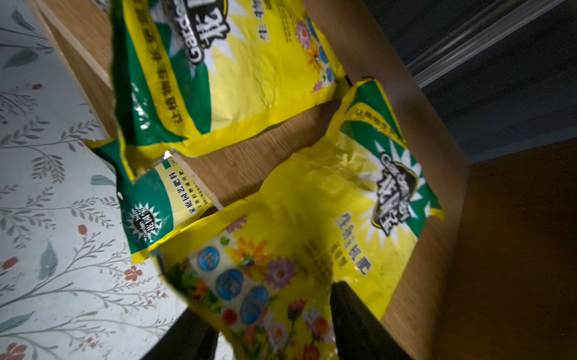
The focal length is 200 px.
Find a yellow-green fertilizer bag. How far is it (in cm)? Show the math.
Pixel: (329, 224)
Opposite edges: (216, 328), (417, 162)
Apparent span = √((417 - 216)² + (328 - 162)²) = 261 px
Real span ≈ 13.3 cm
Distance = focal length · real span / apparent span = 200 · 13.3 / 261 = 10.2 cm
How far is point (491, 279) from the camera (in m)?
0.16
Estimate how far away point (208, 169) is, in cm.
10.1
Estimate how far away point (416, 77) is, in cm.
40.9
